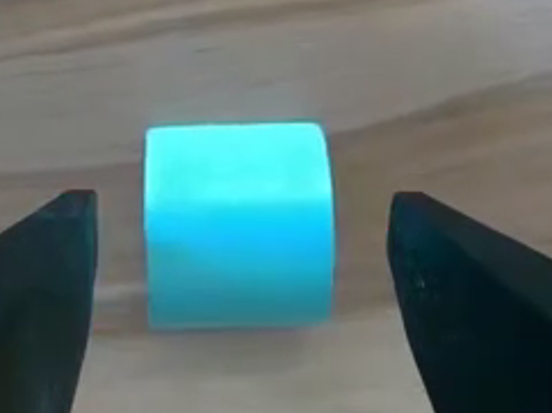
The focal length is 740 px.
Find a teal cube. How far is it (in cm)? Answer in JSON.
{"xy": [236, 224], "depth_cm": 11.0}
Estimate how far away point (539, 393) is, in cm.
7.3
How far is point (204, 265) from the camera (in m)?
0.111
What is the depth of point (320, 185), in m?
0.112
